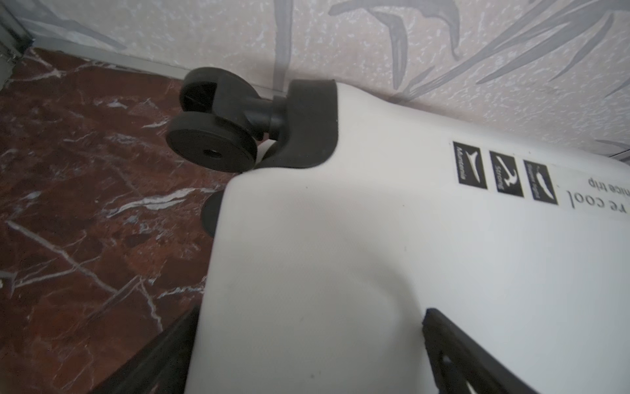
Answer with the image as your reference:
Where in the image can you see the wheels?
(211,146)

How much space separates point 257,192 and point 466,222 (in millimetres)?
114

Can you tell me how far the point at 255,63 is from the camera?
36.9 cm

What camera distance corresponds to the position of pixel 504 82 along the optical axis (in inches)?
14.86

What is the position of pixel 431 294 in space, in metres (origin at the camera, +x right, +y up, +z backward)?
(0.055, -0.043, -0.105)

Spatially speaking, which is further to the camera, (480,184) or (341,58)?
(341,58)

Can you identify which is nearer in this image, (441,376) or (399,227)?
(441,376)

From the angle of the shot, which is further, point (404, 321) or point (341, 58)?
point (341, 58)

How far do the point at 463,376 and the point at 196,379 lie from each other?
0.296 ft

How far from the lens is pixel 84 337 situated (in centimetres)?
23.0

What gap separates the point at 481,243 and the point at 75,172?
0.425m

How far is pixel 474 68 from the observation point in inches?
14.06

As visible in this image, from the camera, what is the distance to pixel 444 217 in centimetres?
12.1

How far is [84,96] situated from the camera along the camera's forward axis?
0.310m

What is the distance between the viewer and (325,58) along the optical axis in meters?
0.356

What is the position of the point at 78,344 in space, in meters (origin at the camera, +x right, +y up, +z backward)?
(-0.243, -0.143, -0.227)

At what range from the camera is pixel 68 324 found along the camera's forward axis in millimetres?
230

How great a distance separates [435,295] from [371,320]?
0.114ft
